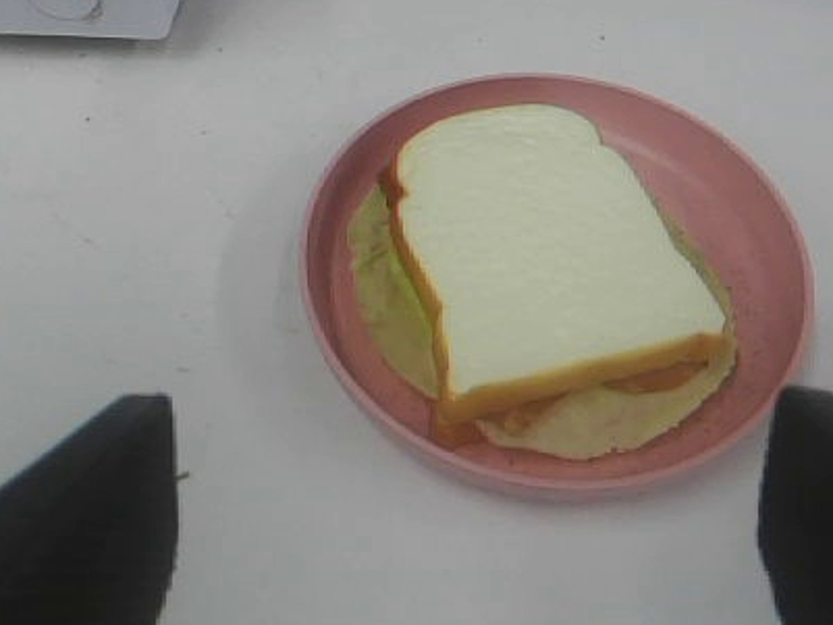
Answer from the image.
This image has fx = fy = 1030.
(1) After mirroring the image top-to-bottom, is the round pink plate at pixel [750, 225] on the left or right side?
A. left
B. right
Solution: B
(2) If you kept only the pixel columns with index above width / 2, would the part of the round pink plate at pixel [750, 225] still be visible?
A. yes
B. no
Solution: A
